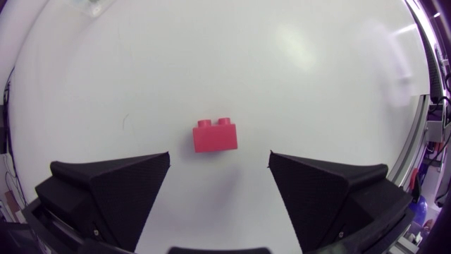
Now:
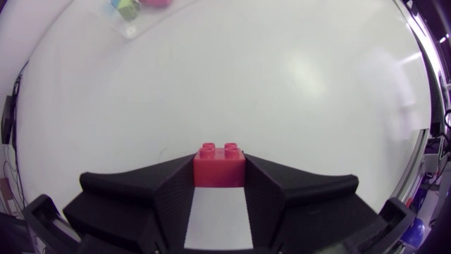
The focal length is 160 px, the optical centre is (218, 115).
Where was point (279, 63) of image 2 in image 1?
[243, 12]
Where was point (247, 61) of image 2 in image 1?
[207, 13]
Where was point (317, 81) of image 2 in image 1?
[291, 28]
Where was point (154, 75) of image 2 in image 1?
[117, 44]
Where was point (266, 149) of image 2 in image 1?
[234, 103]
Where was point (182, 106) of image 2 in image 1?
[141, 68]
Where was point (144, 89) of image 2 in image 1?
[108, 60]
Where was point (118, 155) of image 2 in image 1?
[89, 130]
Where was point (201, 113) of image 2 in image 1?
[160, 72]
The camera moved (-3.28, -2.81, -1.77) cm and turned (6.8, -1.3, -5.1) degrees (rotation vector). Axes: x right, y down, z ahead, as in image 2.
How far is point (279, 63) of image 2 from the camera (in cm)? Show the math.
Match in image 1: (243, 12)
Lens distortion: too large to triangulate
Estimated depth: about 17.4 cm
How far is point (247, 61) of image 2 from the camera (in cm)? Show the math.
Match in image 1: (207, 13)
Lens distortion: too large to triangulate
Estimated depth: about 17.6 cm
